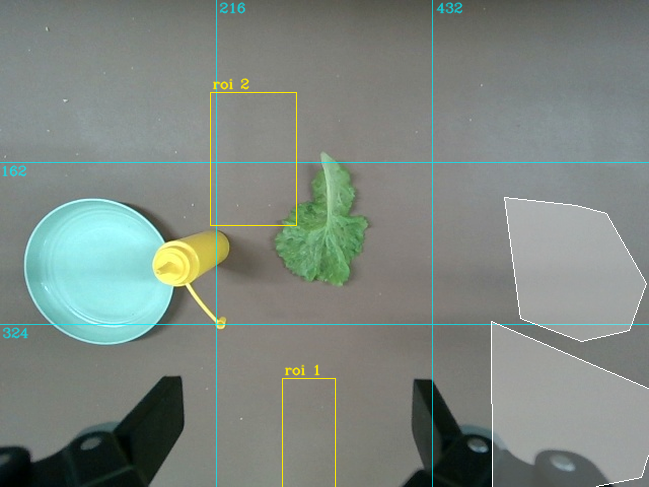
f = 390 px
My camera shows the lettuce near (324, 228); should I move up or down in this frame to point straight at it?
up
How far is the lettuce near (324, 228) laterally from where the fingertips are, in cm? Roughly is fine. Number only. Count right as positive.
1
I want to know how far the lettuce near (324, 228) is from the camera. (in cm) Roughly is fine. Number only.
52
